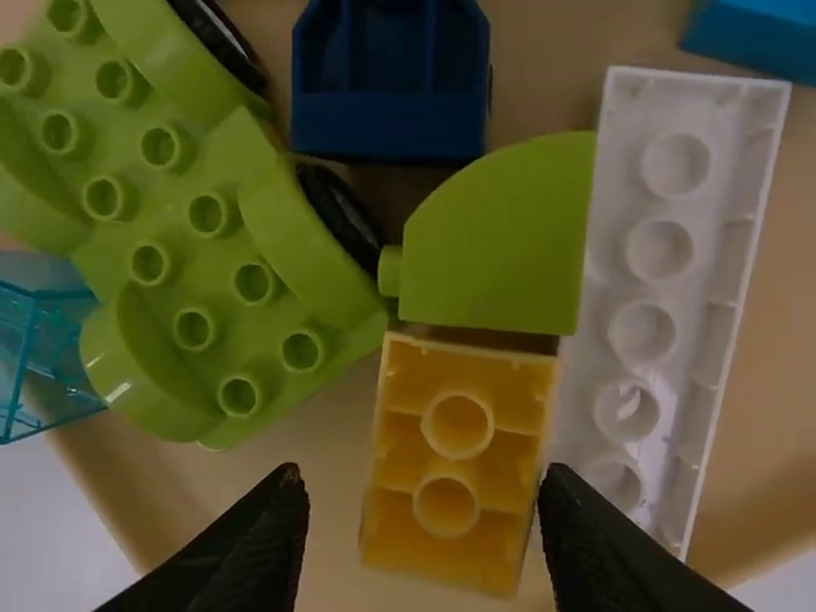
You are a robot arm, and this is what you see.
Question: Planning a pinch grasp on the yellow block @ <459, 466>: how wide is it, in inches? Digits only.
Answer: 1.1

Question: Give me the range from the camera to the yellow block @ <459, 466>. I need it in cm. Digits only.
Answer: 8.1

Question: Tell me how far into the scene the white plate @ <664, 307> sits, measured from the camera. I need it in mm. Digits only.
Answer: 98

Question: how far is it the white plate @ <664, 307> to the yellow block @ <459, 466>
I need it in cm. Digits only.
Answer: 5.2

